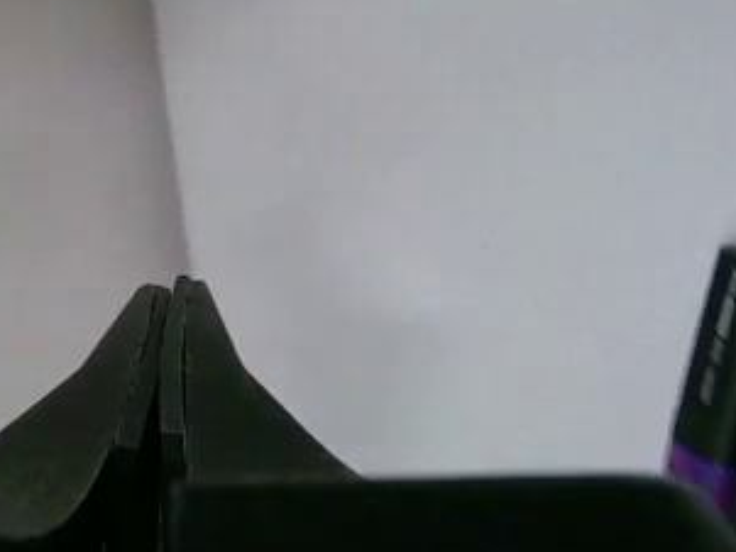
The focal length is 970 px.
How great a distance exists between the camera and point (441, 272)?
511 millimetres

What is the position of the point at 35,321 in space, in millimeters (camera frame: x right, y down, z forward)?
(-301, 43, 853)

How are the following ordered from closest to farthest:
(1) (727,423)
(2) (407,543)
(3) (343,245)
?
(2) (407,543) < (1) (727,423) < (3) (343,245)

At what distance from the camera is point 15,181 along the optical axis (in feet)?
2.792

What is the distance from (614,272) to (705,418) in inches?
2.80

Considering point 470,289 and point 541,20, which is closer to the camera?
point 541,20

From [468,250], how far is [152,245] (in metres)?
0.488

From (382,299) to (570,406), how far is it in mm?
156

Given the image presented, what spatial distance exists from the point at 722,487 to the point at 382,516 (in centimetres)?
35.2

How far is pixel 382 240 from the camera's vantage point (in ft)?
1.832

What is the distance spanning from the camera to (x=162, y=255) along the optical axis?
2.983ft

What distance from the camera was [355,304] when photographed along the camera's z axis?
59.7cm

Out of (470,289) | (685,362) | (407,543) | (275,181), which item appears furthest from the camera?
(275,181)

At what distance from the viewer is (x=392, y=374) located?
0.571 metres

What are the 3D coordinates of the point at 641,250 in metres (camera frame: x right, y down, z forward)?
(0.102, -0.011, 0.389)

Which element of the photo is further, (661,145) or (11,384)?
(11,384)

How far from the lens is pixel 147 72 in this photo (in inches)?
35.97

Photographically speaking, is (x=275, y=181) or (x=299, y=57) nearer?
(x=299, y=57)

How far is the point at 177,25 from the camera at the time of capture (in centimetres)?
81.0

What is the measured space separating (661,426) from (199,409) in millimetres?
331

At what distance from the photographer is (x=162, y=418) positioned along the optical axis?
0.301 ft

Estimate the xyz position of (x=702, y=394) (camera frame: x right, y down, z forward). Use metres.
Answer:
(0.112, 0.039, 0.356)

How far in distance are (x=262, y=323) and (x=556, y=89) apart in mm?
374
